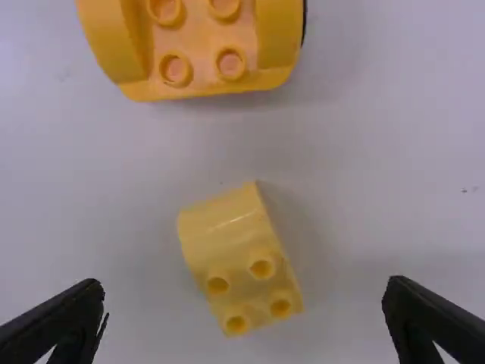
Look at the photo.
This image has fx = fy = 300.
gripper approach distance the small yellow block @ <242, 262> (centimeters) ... 0.6
